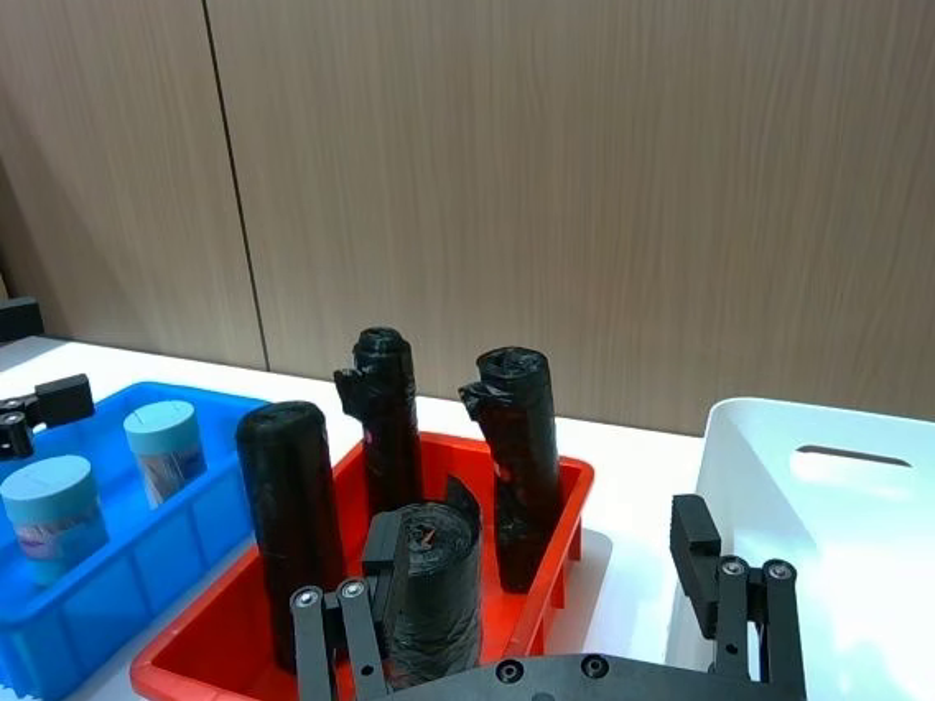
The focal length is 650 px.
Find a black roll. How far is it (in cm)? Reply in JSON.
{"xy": [283, 446], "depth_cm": 32.5}
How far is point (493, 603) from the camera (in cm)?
42.5
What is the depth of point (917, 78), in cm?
47.1
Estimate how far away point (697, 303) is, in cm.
58.2
